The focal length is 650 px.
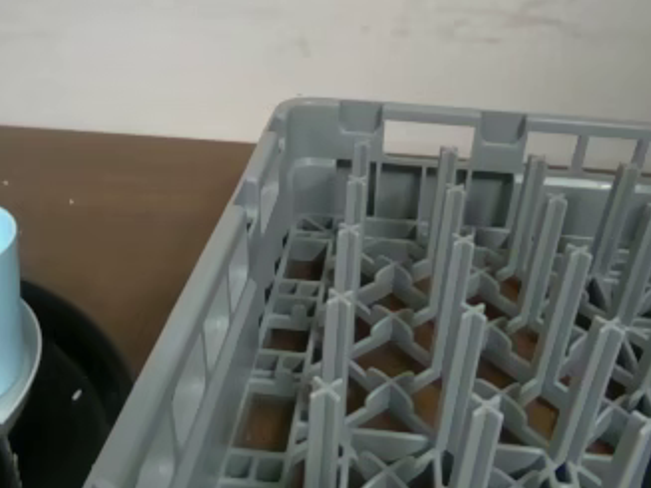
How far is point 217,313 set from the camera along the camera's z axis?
0.878ft

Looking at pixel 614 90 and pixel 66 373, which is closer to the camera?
pixel 66 373

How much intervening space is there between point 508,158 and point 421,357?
0.17 meters

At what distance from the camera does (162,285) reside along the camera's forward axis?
424 millimetres

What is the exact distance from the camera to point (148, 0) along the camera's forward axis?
0.57 meters

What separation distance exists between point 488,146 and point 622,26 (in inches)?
8.58

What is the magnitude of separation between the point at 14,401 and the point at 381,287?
210 mm

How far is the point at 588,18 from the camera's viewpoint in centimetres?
54.9

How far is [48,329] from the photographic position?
363mm

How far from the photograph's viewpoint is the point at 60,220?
0.49 metres

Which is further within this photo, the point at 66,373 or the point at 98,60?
the point at 98,60

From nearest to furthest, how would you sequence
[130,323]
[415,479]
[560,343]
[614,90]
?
[415,479], [560,343], [130,323], [614,90]

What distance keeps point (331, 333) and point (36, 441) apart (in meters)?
0.15

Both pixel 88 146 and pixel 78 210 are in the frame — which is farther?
pixel 88 146

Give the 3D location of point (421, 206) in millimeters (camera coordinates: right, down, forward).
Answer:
(67, -27, 454)

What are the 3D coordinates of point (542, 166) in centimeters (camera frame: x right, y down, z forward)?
(14.7, -5.3, 43.7)

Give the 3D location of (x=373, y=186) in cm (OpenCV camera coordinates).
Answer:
(3.4, -4.1, 45.9)

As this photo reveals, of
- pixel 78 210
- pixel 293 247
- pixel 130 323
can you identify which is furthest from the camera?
pixel 78 210

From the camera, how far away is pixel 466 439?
8.81 inches

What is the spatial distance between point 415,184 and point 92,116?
1.179ft

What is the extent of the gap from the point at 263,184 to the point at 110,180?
0.856 ft

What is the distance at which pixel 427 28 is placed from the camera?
1.858ft

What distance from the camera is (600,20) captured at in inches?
21.62
